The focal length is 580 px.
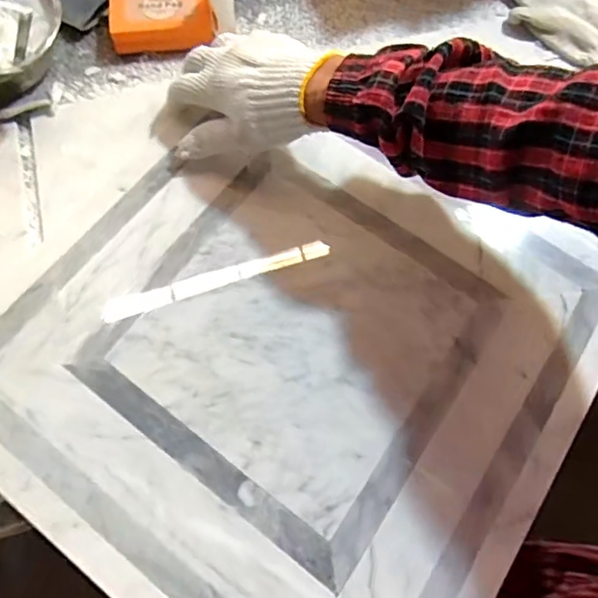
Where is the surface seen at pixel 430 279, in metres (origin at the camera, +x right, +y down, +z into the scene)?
(0.102, -0.017, 0.448)

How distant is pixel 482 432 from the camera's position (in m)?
0.415

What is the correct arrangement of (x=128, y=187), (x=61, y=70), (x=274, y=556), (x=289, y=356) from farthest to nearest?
(x=61, y=70)
(x=128, y=187)
(x=289, y=356)
(x=274, y=556)

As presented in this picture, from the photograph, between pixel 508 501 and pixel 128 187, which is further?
pixel 128 187

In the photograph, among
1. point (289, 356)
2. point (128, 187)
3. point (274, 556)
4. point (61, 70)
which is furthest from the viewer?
point (61, 70)

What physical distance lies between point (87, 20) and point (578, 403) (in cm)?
53.8

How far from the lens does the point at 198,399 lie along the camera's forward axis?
420 millimetres

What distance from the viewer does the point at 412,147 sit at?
0.353m

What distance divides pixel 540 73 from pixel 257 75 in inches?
7.71

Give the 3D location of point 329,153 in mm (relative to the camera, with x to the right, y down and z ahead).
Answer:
(26, -124, 479)

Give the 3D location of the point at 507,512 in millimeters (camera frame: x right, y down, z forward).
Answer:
(139, 138, 403)

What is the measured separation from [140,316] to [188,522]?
143 mm

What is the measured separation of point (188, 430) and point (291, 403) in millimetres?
72

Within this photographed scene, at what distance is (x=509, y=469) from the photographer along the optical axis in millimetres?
414

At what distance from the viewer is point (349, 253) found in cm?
45.8

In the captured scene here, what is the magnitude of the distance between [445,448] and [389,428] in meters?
0.040

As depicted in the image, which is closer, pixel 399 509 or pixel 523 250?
pixel 399 509

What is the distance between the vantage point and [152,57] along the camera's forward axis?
54.1 centimetres

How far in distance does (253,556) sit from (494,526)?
15.7cm

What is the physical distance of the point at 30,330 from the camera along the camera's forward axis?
434 millimetres

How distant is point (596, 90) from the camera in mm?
287

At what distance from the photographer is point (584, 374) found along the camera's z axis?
0.429 m

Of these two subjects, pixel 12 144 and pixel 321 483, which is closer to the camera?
pixel 321 483
